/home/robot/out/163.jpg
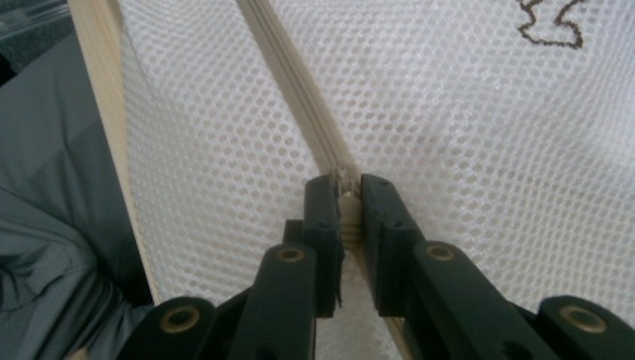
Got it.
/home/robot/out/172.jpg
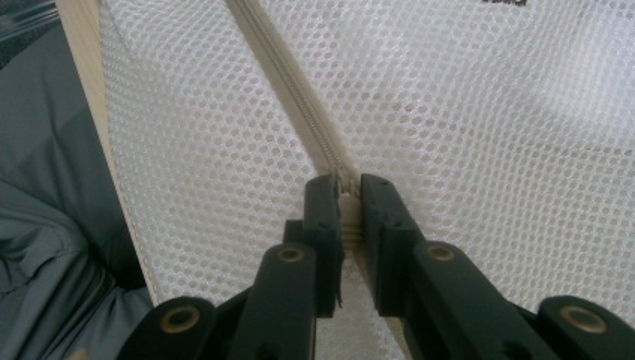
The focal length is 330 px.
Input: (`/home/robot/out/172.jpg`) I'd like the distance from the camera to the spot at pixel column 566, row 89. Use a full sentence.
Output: The picture puts the spot at pixel column 566, row 89 at a depth of 13.6 cm.
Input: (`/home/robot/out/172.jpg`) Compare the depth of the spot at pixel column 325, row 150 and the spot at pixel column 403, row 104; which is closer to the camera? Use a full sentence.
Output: The spot at pixel column 325, row 150 and the spot at pixel column 403, row 104 differ in depth, and the closer of them is the spot at pixel column 325, row 150.
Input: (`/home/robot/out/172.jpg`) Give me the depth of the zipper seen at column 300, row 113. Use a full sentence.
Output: Relative to the camera, the zipper seen at column 300, row 113 sits at a depth of 11.1 cm.
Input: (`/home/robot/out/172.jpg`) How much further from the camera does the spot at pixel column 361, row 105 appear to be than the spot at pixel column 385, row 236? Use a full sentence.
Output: The front-to-back separation from the spot at pixel column 385, row 236 back to the spot at pixel column 361, row 105 is 4.0 cm.
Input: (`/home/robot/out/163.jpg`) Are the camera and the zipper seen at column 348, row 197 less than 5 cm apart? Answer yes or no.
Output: no
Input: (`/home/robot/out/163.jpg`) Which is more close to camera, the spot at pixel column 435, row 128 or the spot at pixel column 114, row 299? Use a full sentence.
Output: Looking at the spot at pixel column 435, row 128 and the spot at pixel column 114, row 299, the camera sits closer to the spot at pixel column 435, row 128.
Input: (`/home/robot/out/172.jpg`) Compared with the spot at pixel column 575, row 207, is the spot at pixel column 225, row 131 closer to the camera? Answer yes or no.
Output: yes
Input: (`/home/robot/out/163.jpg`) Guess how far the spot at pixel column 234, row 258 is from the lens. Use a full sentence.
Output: The spot at pixel column 234, row 258 sits 10.3 cm from the camera.
